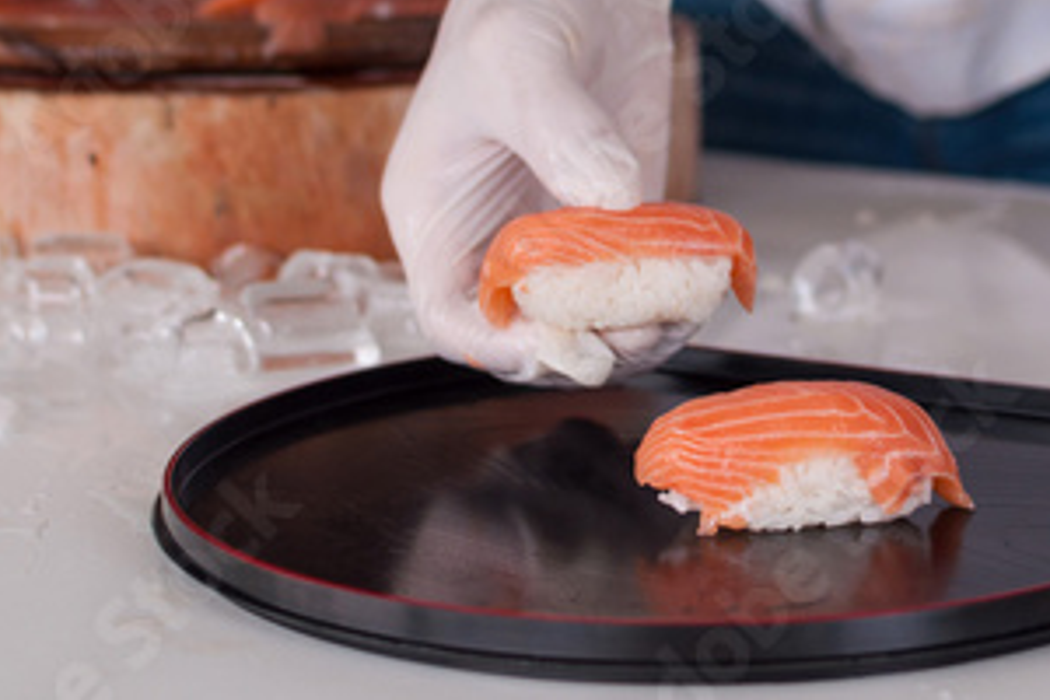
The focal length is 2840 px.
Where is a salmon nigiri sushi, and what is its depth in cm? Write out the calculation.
Position in the image: (799, 456)
Endpoints: (638, 456), (953, 460)
Span in pixels = √((953 − 638)² + (460 − 456)²) = 315 px
Real span ≈ 8.5 cm
Distance from the camera = focal length × real span ÷ span in pixels = 2840 × 8.5 ÷ 315 = 76.6 cm
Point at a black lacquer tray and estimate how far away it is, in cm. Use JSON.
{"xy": [638, 572], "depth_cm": 72.8}
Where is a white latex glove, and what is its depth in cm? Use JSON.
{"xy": [533, 113], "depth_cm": 86.5}
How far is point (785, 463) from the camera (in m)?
0.76
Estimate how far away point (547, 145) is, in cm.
85.9
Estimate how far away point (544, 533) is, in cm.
75.1
